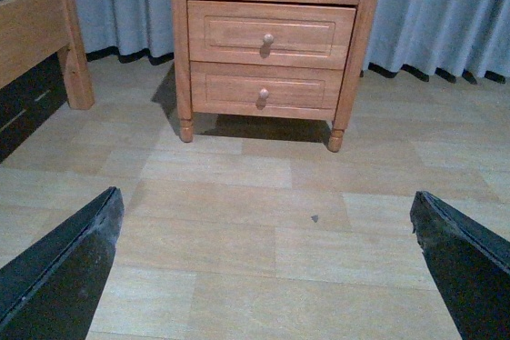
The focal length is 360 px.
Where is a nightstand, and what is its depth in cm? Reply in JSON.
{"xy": [273, 19], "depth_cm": 79.1}
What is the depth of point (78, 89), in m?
1.088
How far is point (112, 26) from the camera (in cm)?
132.9
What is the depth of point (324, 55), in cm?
82.1
